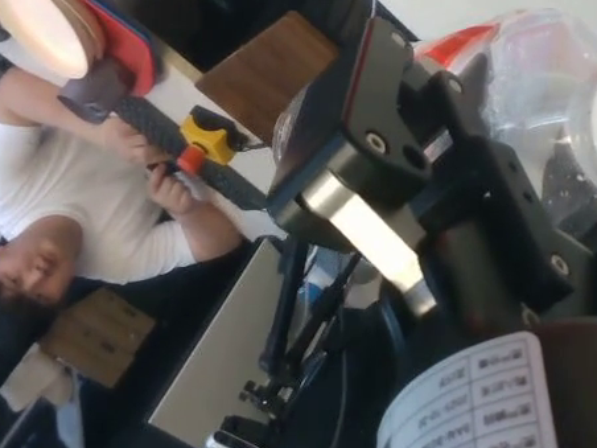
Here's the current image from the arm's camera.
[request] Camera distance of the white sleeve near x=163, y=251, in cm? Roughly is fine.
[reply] 203 centimeters
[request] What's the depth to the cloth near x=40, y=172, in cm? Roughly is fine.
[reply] 188 centimeters
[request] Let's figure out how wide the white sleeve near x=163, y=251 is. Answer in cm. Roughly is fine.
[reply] 11 centimeters
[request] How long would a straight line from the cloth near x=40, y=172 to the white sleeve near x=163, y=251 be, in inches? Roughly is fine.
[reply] 13 inches
